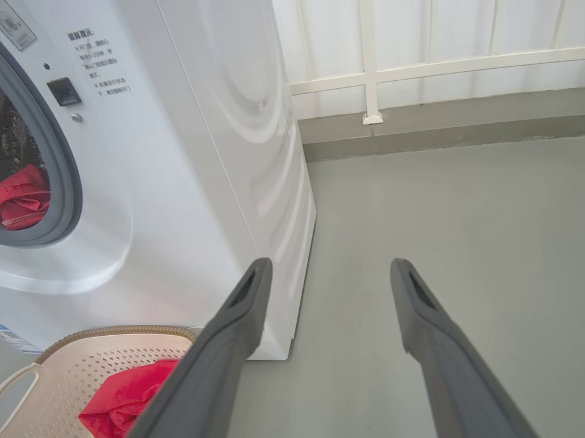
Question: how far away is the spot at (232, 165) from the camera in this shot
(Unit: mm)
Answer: 334 mm

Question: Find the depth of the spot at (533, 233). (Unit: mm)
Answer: 560 mm

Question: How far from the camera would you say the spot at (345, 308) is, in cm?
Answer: 55 cm

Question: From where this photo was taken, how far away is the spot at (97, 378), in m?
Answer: 0.52 m

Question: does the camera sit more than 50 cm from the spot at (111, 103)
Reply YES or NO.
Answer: NO

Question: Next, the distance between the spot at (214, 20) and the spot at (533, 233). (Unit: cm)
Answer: 67 cm

